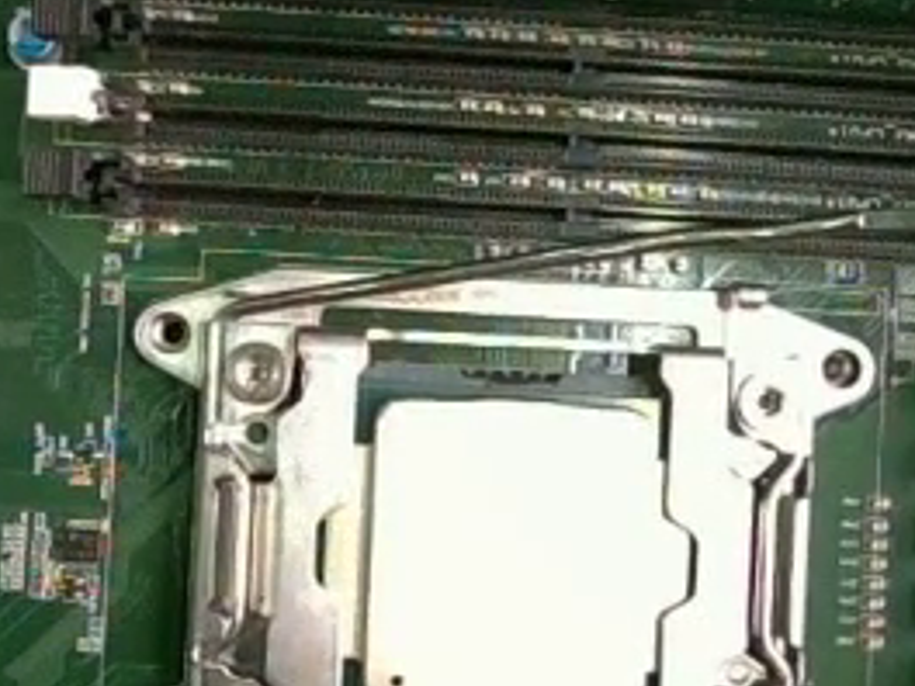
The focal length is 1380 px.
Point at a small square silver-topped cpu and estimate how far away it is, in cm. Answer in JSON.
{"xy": [521, 545], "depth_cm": 18.4}
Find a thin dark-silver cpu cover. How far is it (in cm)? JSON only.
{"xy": [230, 649], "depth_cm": 18.6}
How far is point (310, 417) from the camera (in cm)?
18.4
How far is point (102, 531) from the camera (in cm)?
19.1
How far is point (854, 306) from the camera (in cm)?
19.4
